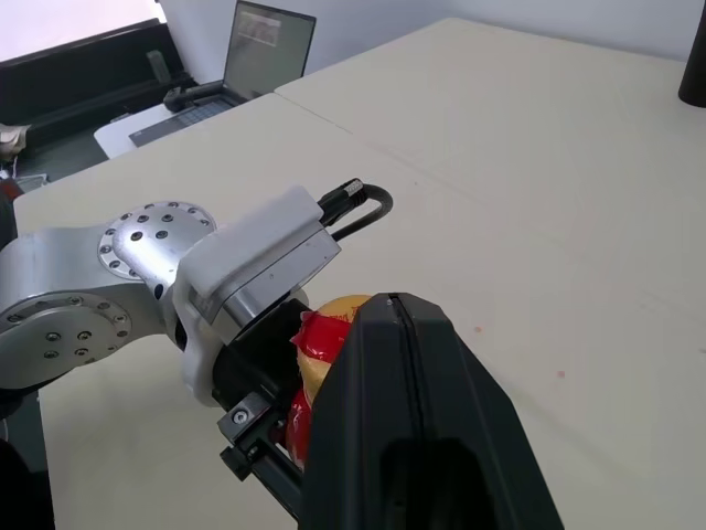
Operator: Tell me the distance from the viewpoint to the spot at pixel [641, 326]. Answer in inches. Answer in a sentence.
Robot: The depth of the spot at pixel [641, 326] is 11.5 inches.
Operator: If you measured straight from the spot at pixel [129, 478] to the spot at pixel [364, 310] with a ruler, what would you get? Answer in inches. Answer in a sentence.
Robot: Taking depth into account, the spot at pixel [129, 478] and the spot at pixel [364, 310] are 10.4 inches apart.
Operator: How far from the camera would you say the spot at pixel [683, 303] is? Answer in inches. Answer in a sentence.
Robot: The depth of the spot at pixel [683, 303] is 11.8 inches.
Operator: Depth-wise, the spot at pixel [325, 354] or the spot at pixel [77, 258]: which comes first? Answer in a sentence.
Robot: Comparing the spot at pixel [325, 354] and the spot at pixel [77, 258], the smaller distance from the camera belongs to the spot at pixel [325, 354].
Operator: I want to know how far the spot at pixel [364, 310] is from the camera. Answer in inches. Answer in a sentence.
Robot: The spot at pixel [364, 310] sits 3.3 inches from the camera.
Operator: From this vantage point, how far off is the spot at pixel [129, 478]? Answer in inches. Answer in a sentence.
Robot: The distance from the camera to the spot at pixel [129, 478] is 10.7 inches.
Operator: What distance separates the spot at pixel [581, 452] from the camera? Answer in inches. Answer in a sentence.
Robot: Seen from the camera, the spot at pixel [581, 452] lies at a depth of 9.5 inches.
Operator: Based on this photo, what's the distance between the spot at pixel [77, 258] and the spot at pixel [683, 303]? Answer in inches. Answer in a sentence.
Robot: The estimated distance from the spot at pixel [683, 303] to the spot at pixel [77, 258] is 14.8 inches.
